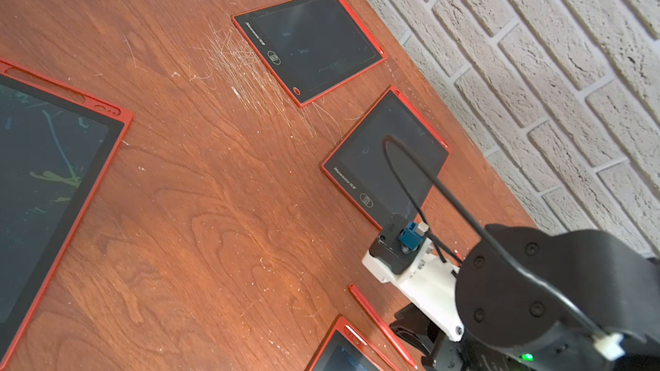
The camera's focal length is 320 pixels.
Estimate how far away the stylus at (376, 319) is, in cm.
35.0
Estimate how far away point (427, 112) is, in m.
0.535
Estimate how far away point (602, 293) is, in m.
0.122
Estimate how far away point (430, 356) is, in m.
0.240
